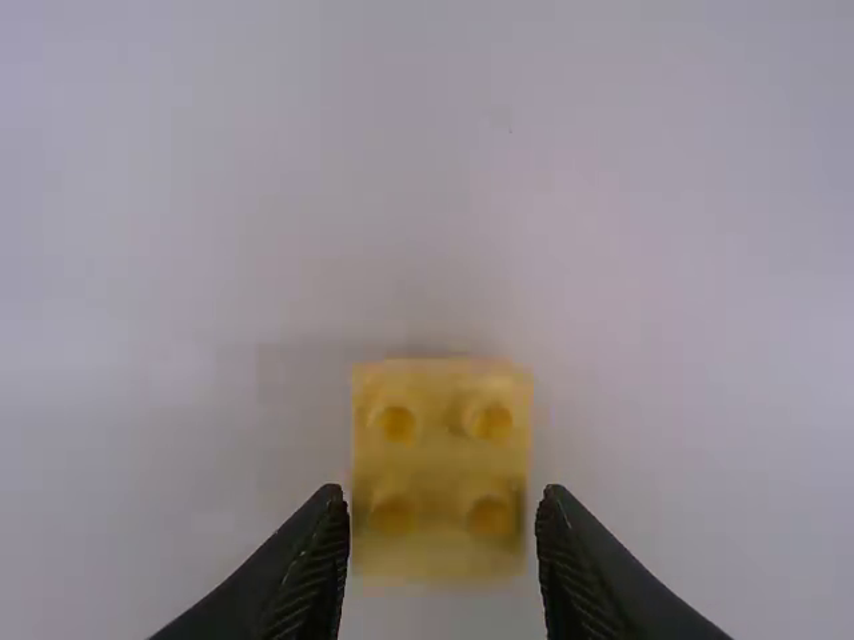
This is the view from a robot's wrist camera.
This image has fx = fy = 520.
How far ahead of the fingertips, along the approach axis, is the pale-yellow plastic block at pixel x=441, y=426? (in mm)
Around 6mm to go.
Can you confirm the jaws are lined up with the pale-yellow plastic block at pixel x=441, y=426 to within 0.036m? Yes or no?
yes
